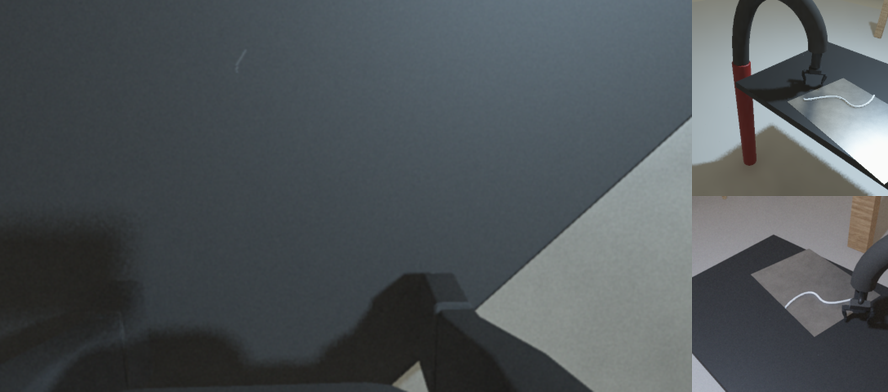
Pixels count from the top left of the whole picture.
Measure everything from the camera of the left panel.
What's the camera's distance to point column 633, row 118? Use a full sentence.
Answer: The estimated depth of point column 633, row 118 from the camera is 14.0 cm.
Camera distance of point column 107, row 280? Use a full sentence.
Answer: From where the picture was taken, point column 107, row 280 is about 14.4 cm away.
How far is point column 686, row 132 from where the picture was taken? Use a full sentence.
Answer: From the viewpoint of this photo, point column 686, row 132 is 14.1 cm away.
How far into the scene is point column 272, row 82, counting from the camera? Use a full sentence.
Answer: The distance between the lens and point column 272, row 82 is 13.3 cm.
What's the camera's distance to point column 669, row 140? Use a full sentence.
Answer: The depth of point column 669, row 140 is 14.1 cm.
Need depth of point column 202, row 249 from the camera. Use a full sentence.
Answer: From where the picture was taken, point column 202, row 249 is about 14.3 cm away.
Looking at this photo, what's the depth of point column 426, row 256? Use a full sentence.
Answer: The depth at point column 426, row 256 is 14.7 cm.
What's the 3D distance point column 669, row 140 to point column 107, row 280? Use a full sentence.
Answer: From point column 669, row 140 to point column 107, row 280 it is 14.5 cm.
